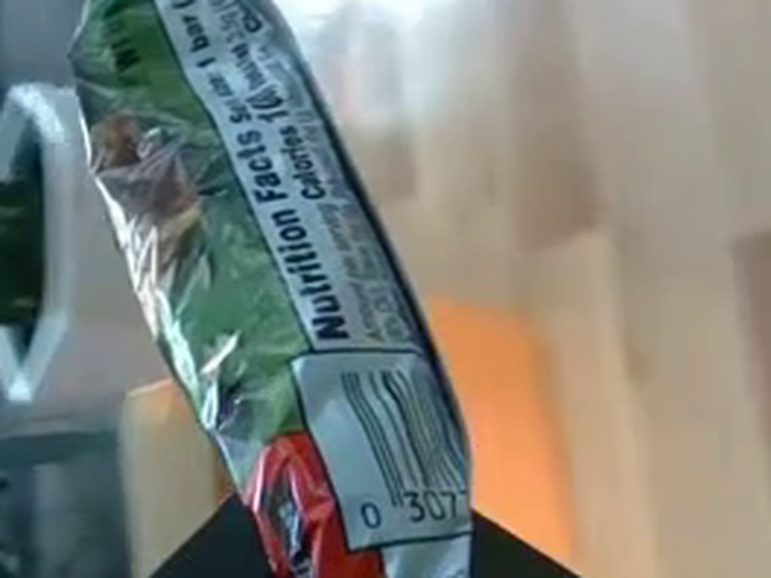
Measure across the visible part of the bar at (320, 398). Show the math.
Real size: about 2.4 cm
Edge pixels: (209, 433), (440, 362)
Size in pixels = sqrt((440 - 209)^2 + (433 - 362)^2) = 242 px
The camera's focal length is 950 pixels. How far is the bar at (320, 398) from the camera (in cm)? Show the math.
Distance = focal length * real size / size in pixels = 950 * 2.4 / 242 = 9.4 cm
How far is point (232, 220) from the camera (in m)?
0.100
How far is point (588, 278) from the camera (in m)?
0.326
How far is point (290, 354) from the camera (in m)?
0.092
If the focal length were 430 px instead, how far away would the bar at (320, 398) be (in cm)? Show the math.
Distance = focal length * real size / size in pixels = 430 * 2.4 / 242 = 4.3 cm
